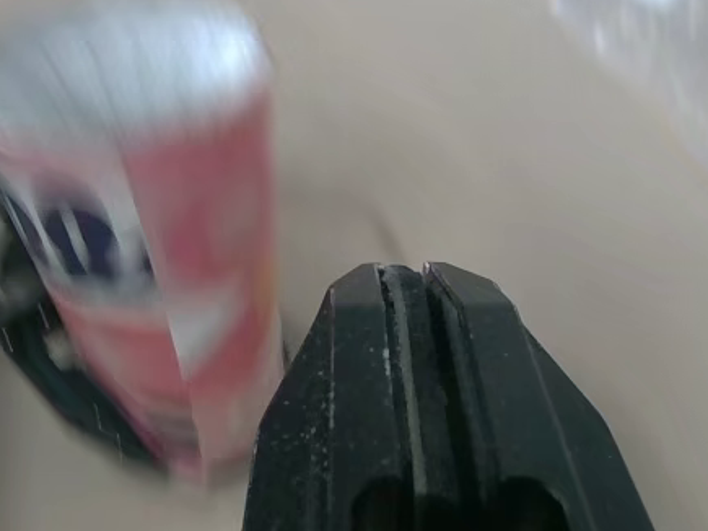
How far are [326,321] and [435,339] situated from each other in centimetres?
1.3

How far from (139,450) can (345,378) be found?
0.558 ft

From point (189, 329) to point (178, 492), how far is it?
0.254 feet

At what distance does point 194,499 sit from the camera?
0.21 metres

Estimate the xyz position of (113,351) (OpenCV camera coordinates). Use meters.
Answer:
(-0.066, 0.023, 0.173)

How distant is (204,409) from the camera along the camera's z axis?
19.3cm

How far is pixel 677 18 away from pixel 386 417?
0.45 meters

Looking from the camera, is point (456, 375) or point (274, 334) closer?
point (456, 375)

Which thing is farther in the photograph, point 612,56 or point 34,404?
point 612,56

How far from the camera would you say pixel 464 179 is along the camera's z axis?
33.2 centimetres

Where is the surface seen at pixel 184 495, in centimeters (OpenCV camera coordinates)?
(-5.6, 7.6, 21.5)

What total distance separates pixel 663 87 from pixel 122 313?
0.37 m

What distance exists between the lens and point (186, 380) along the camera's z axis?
18.1cm

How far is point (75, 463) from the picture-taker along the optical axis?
0.728 ft

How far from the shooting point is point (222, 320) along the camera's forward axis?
17.0 centimetres

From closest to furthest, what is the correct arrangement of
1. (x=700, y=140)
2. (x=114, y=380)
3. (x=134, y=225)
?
(x=134, y=225), (x=114, y=380), (x=700, y=140)

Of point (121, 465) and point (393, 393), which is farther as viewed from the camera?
point (121, 465)

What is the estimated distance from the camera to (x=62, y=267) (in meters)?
0.15

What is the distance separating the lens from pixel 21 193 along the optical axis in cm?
13.6

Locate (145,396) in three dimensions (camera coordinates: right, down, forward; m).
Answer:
(-0.061, 0.038, 0.189)

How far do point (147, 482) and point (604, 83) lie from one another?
1.144ft

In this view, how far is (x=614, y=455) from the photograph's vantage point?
63 millimetres

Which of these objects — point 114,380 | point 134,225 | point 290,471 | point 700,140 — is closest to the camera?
point 290,471
